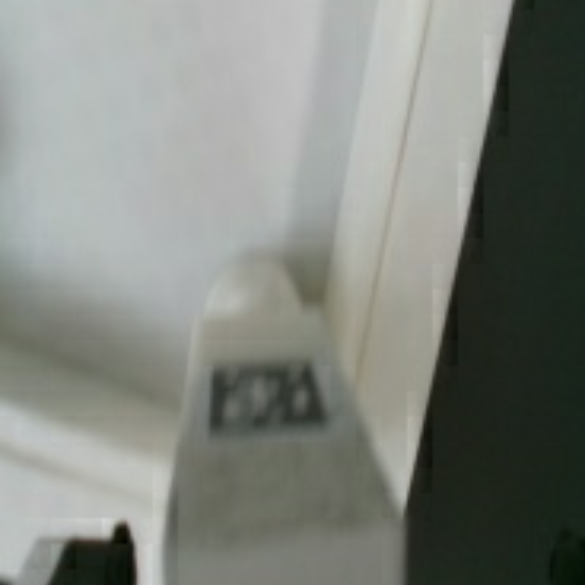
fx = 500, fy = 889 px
Q: For this image, determine the depth of the spot at (322,233). Report lengths in centimetres. Just the number.
A: 15.6
Q: For this image, determine the depth of the spot at (106,84). Report lengths in centimetres. Just the number.
A: 14.3
Q: For this image, determine the depth of the spot at (313,112). Report lengths in centimetres. Just the number.
A: 15.1
Q: For this image, determine the depth of the spot at (306,154). Report lengths in centimetres. Just the number.
A: 15.2
Q: For this image, determine the depth of the spot at (383,294). Report lengths in centimetres. Just the number.
A: 13.4
Q: For this image, determine the depth of the spot at (548,316). Report lengths in centimetres. Just the number.
A: 17.1
Q: distance between the spot at (46,27) and the spot at (306,154)? Report lengths in centimetres. Just the number.
A: 7.4
Q: Give the depth of the spot at (46,27) relative to the camera. Report lengths in centimetres. Just the number.
A: 14.0
